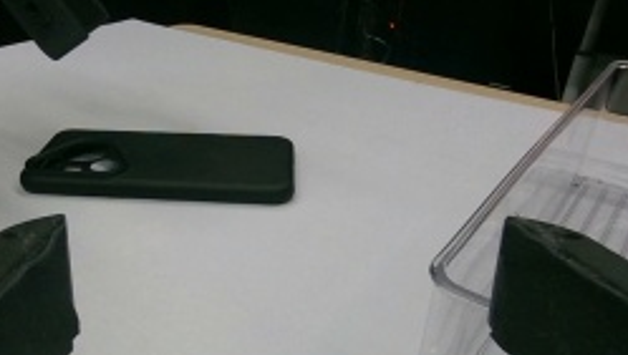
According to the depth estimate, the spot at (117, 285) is 241 mm from the camera.
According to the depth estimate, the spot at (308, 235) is 290 mm from the camera.
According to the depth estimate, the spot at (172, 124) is 409 mm from the camera.
